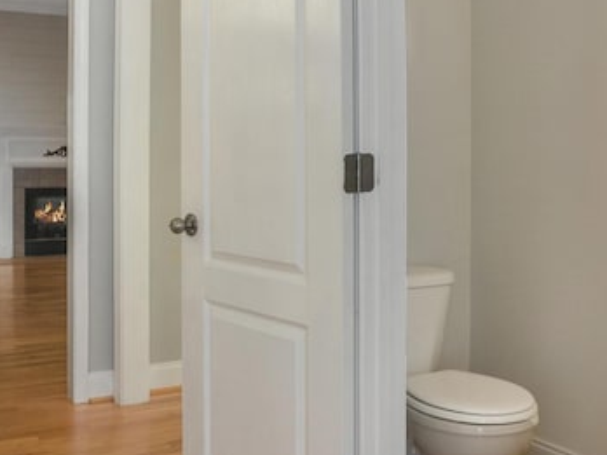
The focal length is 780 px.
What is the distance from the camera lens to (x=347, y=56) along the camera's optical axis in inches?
76.6

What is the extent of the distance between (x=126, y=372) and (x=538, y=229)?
79.6 inches

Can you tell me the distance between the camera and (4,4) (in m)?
8.70

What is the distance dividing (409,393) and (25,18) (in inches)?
316

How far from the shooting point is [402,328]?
81.0 inches

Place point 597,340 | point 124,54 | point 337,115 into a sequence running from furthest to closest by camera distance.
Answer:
point 124,54 → point 597,340 → point 337,115

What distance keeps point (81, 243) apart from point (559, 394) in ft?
7.41

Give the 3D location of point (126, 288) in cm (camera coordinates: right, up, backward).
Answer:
(-84, -29, -371)

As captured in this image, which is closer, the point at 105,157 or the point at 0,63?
the point at 105,157

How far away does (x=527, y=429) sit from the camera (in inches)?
93.0

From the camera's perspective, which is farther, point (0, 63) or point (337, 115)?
point (0, 63)

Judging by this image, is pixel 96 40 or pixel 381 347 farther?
pixel 96 40

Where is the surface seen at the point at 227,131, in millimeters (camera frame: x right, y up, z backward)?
(-226, 286, -2301)

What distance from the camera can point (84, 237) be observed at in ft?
12.4

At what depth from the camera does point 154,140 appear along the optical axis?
3.92m

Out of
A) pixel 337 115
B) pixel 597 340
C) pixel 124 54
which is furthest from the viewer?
pixel 124 54

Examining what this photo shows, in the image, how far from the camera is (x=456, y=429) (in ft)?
7.67

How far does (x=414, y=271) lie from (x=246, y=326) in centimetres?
75

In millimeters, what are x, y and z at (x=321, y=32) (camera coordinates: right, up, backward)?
(46, 499, -1967)

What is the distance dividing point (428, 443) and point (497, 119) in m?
1.28

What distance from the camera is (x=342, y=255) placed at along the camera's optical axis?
1.96 metres

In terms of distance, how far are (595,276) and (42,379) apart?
9.38 ft

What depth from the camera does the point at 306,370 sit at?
2.06m
